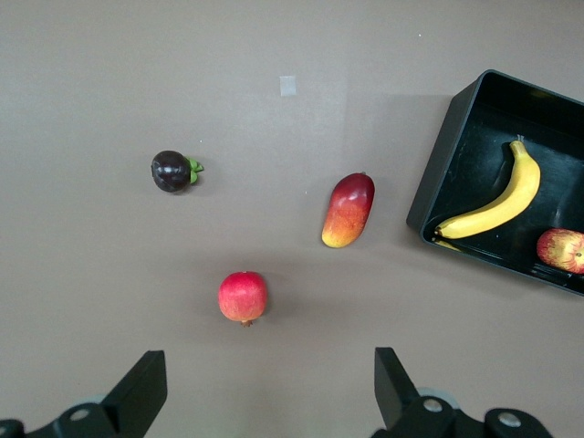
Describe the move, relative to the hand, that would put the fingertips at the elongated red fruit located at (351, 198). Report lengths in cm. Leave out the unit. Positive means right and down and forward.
[9.3, -6.7, 36.4]
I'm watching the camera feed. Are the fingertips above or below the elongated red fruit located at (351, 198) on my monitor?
below
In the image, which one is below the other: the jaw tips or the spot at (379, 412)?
the spot at (379, 412)
